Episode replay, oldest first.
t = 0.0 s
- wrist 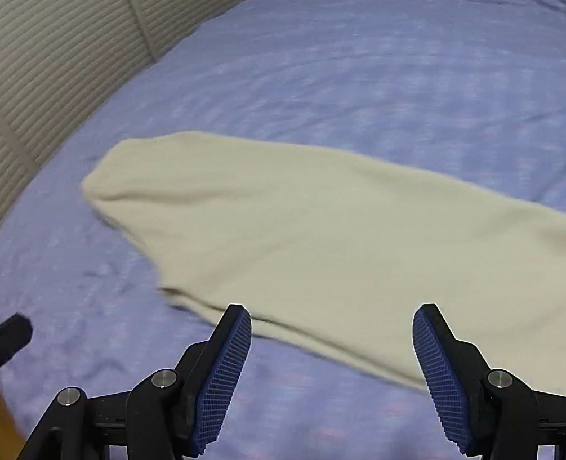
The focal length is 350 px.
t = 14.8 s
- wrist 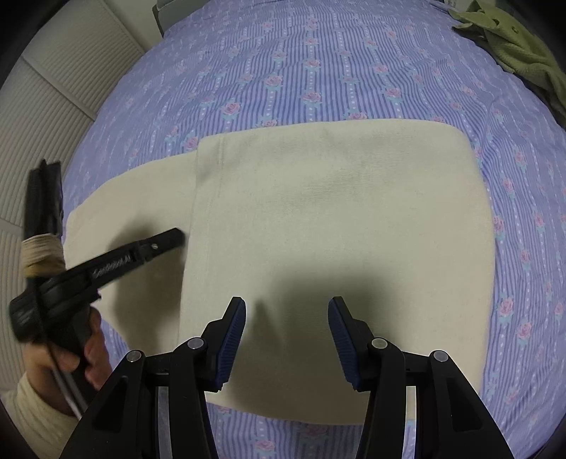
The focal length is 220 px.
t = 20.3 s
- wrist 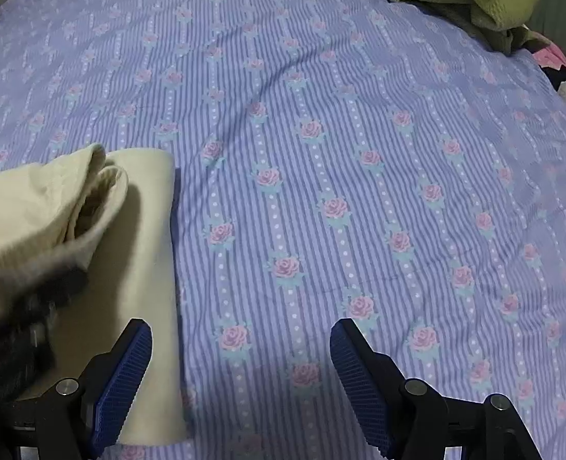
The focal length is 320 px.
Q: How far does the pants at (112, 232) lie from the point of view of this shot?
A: Looks like 21.5 cm.
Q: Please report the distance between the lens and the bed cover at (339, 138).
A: 29.2 cm, roughly.
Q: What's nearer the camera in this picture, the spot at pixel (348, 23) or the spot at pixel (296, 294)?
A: the spot at pixel (296, 294)
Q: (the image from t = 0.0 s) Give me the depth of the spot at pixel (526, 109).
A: Its depth is about 43.9 cm.
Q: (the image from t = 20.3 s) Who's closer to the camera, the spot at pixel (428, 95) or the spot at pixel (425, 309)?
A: The closer one is the spot at pixel (425, 309).
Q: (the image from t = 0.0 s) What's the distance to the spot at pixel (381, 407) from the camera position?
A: Approximately 27.6 cm.
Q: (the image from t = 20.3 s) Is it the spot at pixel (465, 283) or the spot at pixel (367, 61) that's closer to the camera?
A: Should be the spot at pixel (465, 283).
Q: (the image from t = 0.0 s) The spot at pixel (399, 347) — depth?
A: It's 29.7 cm away.
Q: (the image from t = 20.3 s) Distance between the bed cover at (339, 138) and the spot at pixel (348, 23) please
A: About 23.8 cm.
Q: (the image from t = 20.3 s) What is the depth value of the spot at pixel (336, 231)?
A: Close to 25.3 cm.
